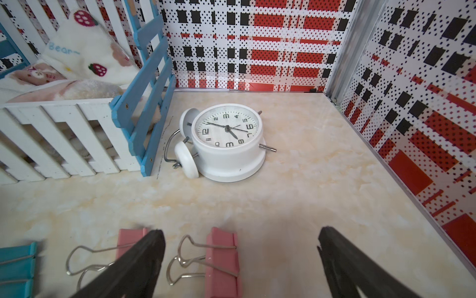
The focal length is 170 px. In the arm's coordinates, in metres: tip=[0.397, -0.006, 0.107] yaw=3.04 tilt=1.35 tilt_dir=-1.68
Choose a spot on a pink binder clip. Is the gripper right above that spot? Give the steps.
Pink binder clip: pixel (222, 271)
Spot straight below the gripper: (236, 287)
Gap right in the picture ≈ -0.014 m
Gap up in the picture ≈ 0.009 m
Picture right, in the arm's axes = (cos(yaw), sin(yaw)) = (cos(3.04), sin(3.04)) = (-0.995, 0.101)
Picture up, in the arm's axes = (-sin(yaw), cos(yaw)) = (-0.101, -0.995)
Move = gap right × picture right + gap up × picture up = -0.014 × (-0.995, 0.101) + 0.009 × (-0.101, -0.995) = (0.013, -0.010) m
Target = tip + move = (0.397, -0.006) + (0.013, -0.010) = (0.410, -0.016) m
Length of the move = √(0.013² + (-0.010)²) = 0.016 m
Lined up (within 0.02 m)? 0.016 < 0.02, so yes
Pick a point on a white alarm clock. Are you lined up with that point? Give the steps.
White alarm clock: pixel (223, 129)
Spot straight below the gripper: (236, 287)
Gap right in the picture ≈ -0.023 m
Gap up in the picture ≈ 0.159 m
Picture right, in the arm's axes = (cos(yaw), sin(yaw)) = (cos(3.04), sin(3.04)) = (-0.995, 0.101)
Picture up, in the arm's axes = (-sin(yaw), cos(yaw)) = (-0.101, -0.995)
Move = gap right × picture right + gap up × picture up = -0.023 × (-0.995, 0.101) + 0.159 × (-0.101, -0.995) = (0.007, -0.161) m
Target = tip + move = (0.397, -0.006) + (0.007, -0.161) = (0.404, -0.167) m
Length of the move = √(0.007² + (-0.161)²) = 0.161 m
Lined up (within 0.02 m)? 0.161 ≥ 0.02, so no
